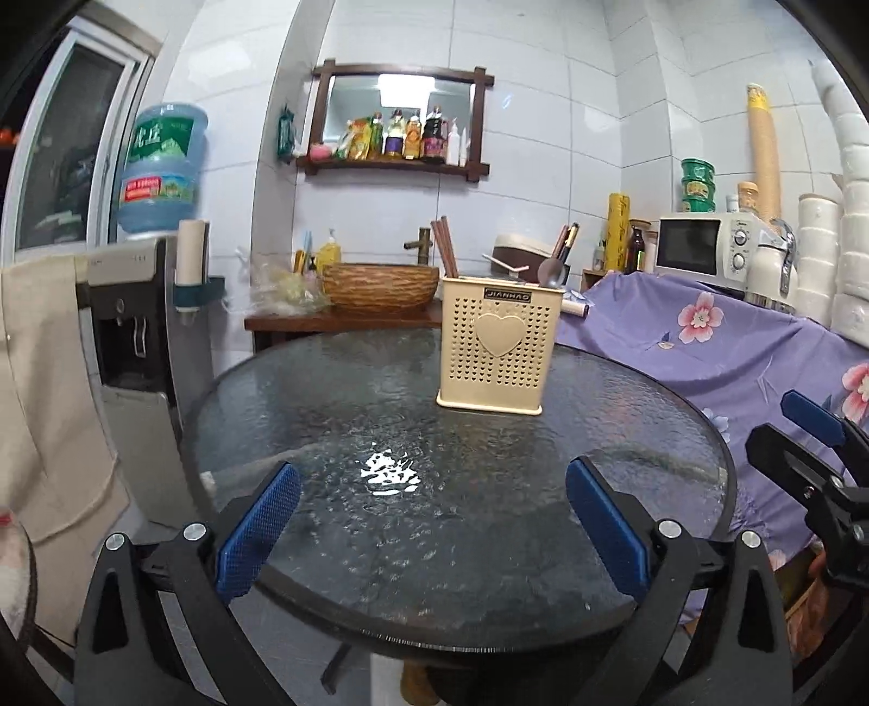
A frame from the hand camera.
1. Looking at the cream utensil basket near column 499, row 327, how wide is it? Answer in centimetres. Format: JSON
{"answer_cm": 13.0}
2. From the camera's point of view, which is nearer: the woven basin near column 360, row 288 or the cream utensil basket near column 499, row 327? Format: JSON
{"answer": "cream utensil basket"}
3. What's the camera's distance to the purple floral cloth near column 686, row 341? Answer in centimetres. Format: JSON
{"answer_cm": 73.4}
